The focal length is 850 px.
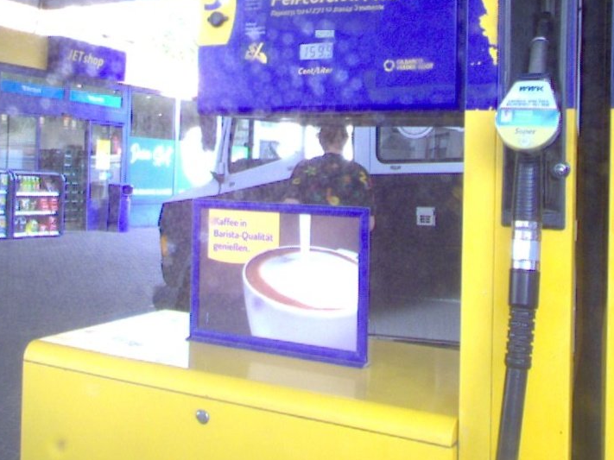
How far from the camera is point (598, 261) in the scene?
201 inches

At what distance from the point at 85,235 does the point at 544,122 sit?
14.8 meters

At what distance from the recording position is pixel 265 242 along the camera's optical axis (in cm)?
576

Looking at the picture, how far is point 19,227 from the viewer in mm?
13863

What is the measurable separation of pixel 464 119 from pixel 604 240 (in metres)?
4.10

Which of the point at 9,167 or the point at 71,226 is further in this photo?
the point at 71,226

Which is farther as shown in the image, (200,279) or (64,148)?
(64,148)

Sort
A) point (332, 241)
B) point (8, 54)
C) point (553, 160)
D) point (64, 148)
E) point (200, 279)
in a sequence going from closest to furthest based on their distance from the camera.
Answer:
point (553, 160) → point (332, 241) → point (200, 279) → point (8, 54) → point (64, 148)

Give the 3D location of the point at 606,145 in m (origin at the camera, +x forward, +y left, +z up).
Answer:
(1.31, -0.43, 0.12)

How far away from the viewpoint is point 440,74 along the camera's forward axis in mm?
1249

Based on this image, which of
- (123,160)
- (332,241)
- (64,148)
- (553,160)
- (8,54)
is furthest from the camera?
(64,148)

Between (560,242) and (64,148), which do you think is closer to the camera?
(560,242)

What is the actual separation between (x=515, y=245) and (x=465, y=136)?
403cm

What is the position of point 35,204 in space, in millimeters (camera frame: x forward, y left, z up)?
(14254, 4702, 395)

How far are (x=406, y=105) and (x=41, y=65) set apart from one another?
14.2 m

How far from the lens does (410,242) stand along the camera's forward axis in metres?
5.55

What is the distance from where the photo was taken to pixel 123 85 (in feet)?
55.4

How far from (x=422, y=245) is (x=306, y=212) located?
88 centimetres

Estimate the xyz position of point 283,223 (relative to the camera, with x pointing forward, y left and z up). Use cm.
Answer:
(537, 16, 5)

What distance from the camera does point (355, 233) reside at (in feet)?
16.6

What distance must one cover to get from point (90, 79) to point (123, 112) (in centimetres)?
118

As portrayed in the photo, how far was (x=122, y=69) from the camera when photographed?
1624cm

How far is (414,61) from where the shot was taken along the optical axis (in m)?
1.25
